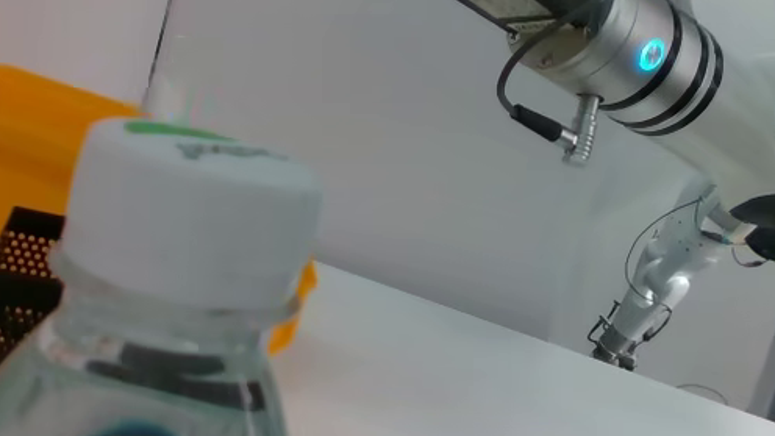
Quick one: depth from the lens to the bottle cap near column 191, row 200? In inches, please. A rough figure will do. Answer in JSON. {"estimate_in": 4}
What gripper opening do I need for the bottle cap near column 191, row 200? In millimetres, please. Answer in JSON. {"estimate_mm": 31}
